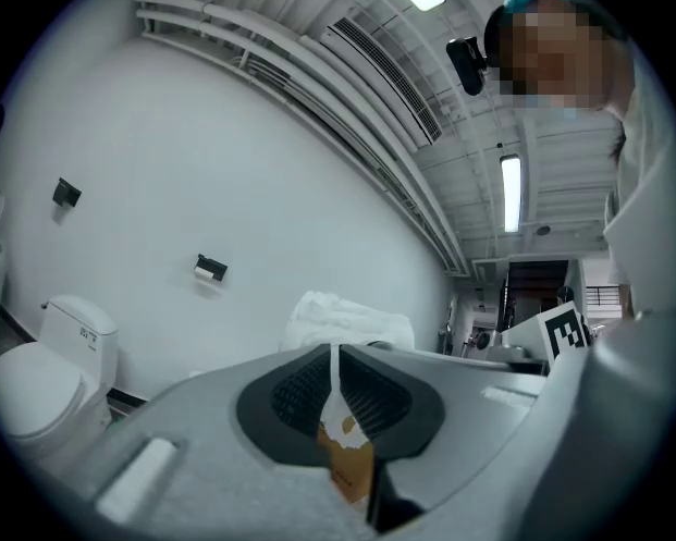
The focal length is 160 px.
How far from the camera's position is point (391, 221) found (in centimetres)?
215.0

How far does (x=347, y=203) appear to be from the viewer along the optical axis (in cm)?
163.5

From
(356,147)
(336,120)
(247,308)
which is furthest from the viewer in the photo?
(356,147)

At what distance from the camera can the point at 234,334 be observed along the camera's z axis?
961mm

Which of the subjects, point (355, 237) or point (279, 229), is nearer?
point (279, 229)

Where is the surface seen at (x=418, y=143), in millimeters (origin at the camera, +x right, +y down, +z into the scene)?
(817, -1278, 1309)

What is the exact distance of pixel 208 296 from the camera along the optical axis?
86.6 centimetres

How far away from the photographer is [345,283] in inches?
62.96

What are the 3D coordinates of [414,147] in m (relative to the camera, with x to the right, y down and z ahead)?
(0.777, -1.241, 1.343)

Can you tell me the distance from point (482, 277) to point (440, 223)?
2448mm

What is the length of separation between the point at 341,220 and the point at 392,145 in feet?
2.98

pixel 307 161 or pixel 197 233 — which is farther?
pixel 307 161

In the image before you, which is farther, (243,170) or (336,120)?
(336,120)

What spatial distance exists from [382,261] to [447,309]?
3.35 m

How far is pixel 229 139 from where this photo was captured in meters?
0.88

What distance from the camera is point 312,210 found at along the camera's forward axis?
1.36 metres

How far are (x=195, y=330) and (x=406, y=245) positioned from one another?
263.3 centimetres

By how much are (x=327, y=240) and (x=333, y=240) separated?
0.08 m

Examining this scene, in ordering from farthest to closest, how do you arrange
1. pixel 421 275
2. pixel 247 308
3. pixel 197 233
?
pixel 421 275
pixel 247 308
pixel 197 233

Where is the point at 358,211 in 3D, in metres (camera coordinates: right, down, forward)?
(0.227, -0.644, 1.731)

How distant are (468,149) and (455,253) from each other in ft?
6.50

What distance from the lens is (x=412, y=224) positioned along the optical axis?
8.417ft

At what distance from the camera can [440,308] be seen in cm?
350.0
